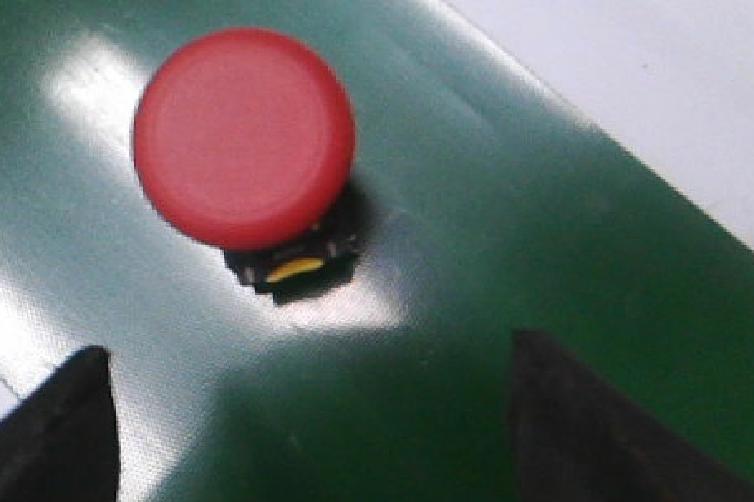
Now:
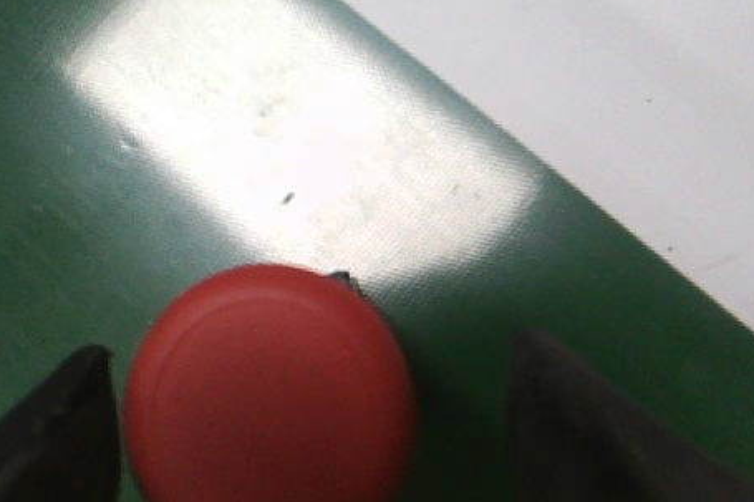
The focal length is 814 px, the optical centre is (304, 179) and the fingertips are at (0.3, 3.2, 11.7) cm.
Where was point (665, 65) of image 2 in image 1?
[660, 35]
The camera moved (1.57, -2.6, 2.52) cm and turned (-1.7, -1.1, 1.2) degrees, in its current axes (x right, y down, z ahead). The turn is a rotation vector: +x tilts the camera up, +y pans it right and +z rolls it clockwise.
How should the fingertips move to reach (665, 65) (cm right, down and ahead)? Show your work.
Match in image 1: (660, 35)
Lens distortion: small
Corrected for the turn = (660, 35) rotated by (1.7, 1.1, -1.2) degrees = (678, 1)
Disparity in y = 1 - 65 = -64 px
Pixels from centre = 1 - 179 = -178 px
Depth = (focal length × move down - pixels from centre × move ahead) / disparity = (814 × (-2.6) - (-178) × 2.52) / (-64) = (-2116.4 - (-448.56)) / (-64) = -1667.84 / (-64) = 26.1 cm
Right of the camera = (x - centre x) × depth / focal length = (665 - 304) × 26.1 / 814 = 11.6 cm
Down from the camera = (y - centre y) × depth / focal length = (65 - 179) × 26.1 / 814 = -3.7 cm
From the fingertips = (right, down, depth) - fingertips = (11.6, -3.7, 26.1) - (0.3, 3.2, 11.7) = (11.3, -6.9, 14.4) cm
Between the fingers? no
